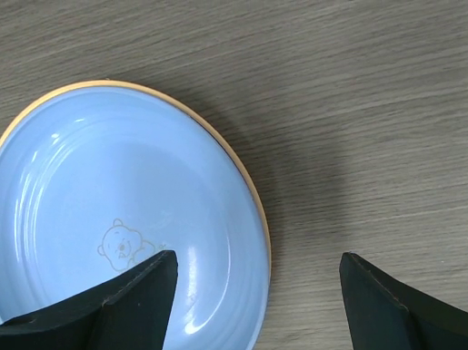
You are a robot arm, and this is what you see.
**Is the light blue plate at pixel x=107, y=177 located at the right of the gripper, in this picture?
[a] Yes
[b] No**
[b]

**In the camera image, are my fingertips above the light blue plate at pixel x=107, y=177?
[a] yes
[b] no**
[b]

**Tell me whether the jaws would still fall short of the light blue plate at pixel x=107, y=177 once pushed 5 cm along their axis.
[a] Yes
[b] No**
[a]

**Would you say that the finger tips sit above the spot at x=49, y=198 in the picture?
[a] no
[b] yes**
[a]

